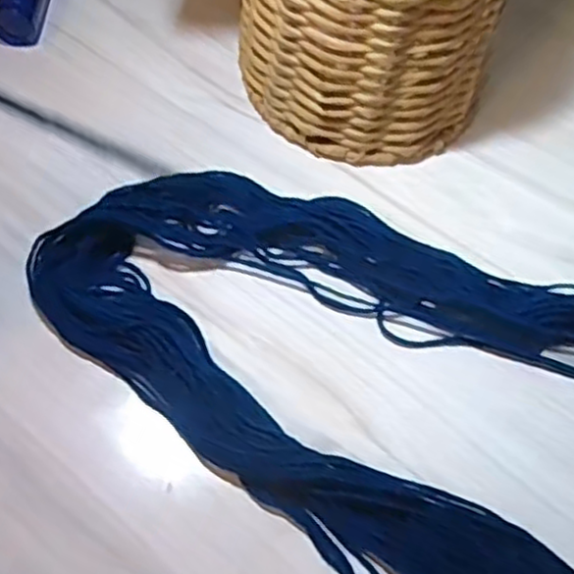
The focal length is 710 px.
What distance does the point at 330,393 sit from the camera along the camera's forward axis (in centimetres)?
34.9

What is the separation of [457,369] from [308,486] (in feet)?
0.33

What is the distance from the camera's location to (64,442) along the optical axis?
1.091 feet

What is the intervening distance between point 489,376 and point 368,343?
2.38 inches

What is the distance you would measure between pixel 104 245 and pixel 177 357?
0.08m

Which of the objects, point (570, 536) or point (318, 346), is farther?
point (318, 346)

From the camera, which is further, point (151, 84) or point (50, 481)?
point (151, 84)

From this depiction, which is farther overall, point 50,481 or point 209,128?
point 209,128

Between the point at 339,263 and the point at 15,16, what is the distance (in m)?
0.26

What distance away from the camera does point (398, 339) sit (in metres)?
0.37

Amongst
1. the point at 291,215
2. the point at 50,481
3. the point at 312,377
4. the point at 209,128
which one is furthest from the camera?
the point at 209,128

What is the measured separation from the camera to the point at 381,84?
389 millimetres

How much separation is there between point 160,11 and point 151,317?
9.64 inches

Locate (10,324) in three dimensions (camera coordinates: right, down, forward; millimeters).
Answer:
(-144, 19, 358)

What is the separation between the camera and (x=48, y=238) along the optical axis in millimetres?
361

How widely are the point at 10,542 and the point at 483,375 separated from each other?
0.24m

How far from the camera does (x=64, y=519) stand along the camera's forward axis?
1.018 ft

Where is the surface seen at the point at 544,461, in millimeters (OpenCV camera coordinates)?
(120, 83, 339)

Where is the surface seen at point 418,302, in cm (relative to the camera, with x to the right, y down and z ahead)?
(6.7, 0.9, 37.9)

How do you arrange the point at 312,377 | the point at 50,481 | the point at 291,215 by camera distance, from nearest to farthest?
the point at 50,481
the point at 312,377
the point at 291,215

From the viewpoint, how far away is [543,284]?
38.6 cm

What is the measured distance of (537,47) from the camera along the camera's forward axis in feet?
1.59

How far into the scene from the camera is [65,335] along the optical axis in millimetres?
351
